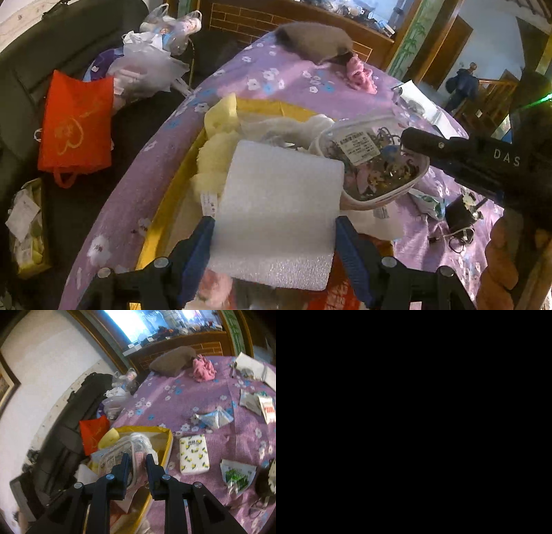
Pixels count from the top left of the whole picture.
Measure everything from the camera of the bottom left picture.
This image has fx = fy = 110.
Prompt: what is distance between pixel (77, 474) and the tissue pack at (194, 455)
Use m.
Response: I'd say 0.973 m.

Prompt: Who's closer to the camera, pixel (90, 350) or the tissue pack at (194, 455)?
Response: Going with the tissue pack at (194, 455).

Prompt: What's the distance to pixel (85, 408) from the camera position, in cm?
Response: About 106.1 cm.

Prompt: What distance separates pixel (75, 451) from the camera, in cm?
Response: Looks like 91.6 cm.

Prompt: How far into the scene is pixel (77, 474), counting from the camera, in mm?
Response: I'd estimate 795 mm.

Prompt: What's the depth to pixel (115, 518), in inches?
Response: It's 5.5 in away.

